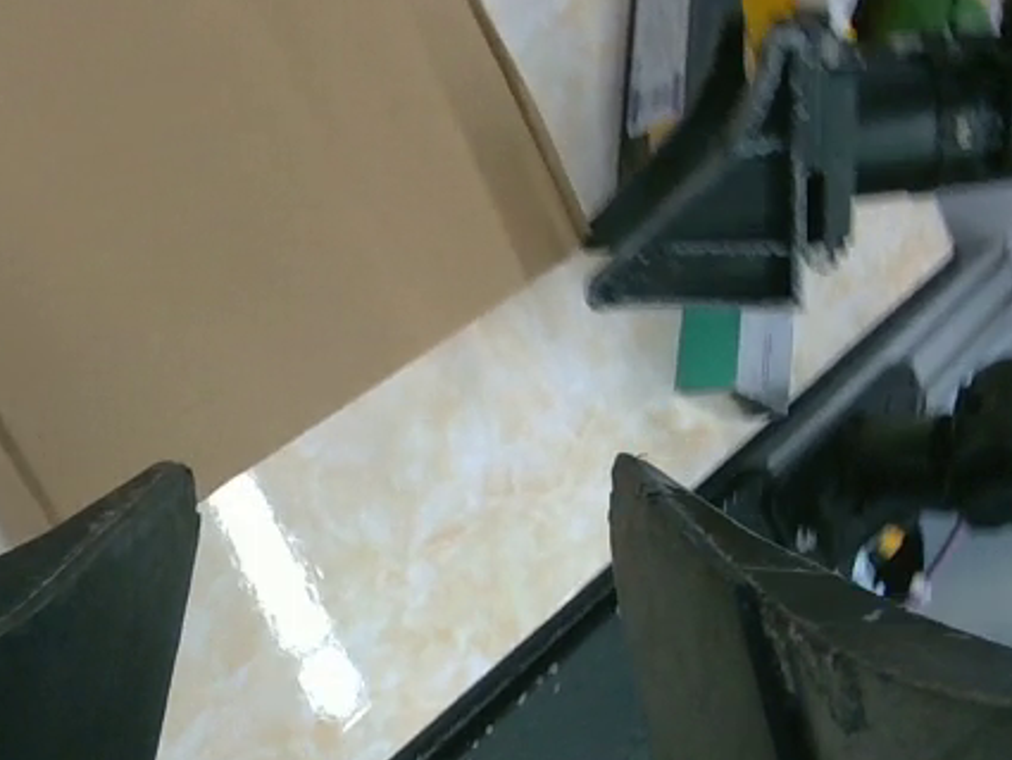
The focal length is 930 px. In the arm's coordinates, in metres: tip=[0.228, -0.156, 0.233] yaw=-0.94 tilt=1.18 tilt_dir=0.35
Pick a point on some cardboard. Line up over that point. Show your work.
Cardboard: at (160, 177)
Going straight down, the gripper lands at: (56, 532)
Gap right in the image ≈ 0.011 m
Gap up in the image ≈ 0.117 m
Image right, in the arm's axes = (cos(yaw), sin(yaw)) = (cos(-0.94), sin(-0.94)) = (0.590, -0.808)
Image up, in the arm's axes = (-sin(yaw), cos(yaw)) = (0.808, 0.590)
Move = gap right × image right + gap up × image up = 0.011 × (0.590, -0.808) + 0.117 × (0.808, 0.590) = (0.101, 0.060) m
Target = tip + move = (0.228, -0.156) + (0.101, 0.060) = (0.329, -0.096) m
Distance to move = √(0.101² + 0.060²) = 0.117 m
Lined up to begin with (within 0.02 m)? 0.117 ≥ 0.02, so no
